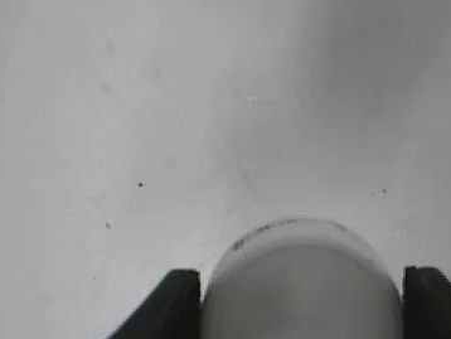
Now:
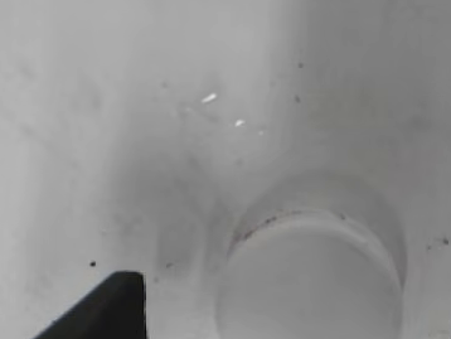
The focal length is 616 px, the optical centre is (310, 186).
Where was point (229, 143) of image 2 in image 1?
[253, 106]
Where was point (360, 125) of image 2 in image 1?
[343, 103]
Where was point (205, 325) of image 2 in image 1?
[221, 234]
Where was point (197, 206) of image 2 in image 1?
[225, 147]
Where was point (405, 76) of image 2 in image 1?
[376, 72]
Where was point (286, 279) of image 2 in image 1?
[282, 205]
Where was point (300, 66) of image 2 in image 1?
[307, 58]
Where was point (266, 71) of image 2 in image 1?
[283, 59]
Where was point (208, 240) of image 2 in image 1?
[230, 172]
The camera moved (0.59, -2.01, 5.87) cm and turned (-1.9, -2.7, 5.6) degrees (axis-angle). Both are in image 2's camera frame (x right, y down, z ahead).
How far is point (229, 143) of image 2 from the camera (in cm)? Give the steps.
Match in image 1: (253, 106)
Lens distortion: small
With the camera's turn undone = (253, 106) rotated by (1.9, 2.7, -5.6) degrees = (273, 90)
Shift in y = 90 - 143 = -53 px
Pixels from centre = 90 - 186 = -96 px
Depth = (focal length × move down - pixels from centre × move ahead) / shift = (616 × (-2.01) - (-96) × 5.87) / (-53) = (-1238.16 - (-563.52)) / (-53) = -674.64 / (-53) = 12.7 cm
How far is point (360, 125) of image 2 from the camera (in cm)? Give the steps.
Match in image 1: (343, 103)
Lens distortion: small
With the camera's turn undone = (343, 103) rotated by (1.9, 2.7, -5.6) degrees = (363, 78)
Shift in y = 78 - 125 = -47 px
Pixels from centre = 78 - 186 = -108 px
Depth = (focal length × move down - pixels from centre × move ahead) / shift = (616 × (-2.01) - (-108) × 5.87) / (-47) = (-1238.16 - (-633.96)) / (-47) = -604.2 / (-47) = 12.9 cm
